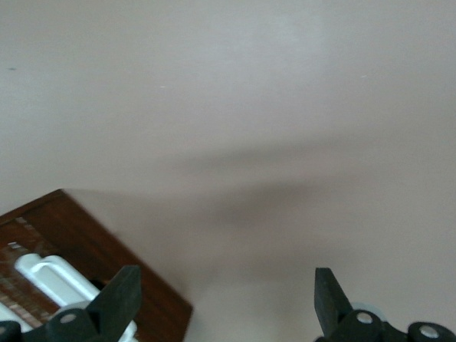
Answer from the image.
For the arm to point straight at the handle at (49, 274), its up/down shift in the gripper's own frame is 0.140 meters down.
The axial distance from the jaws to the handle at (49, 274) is 0.225 meters.
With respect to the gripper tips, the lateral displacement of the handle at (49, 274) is 0.259 meters to the left.
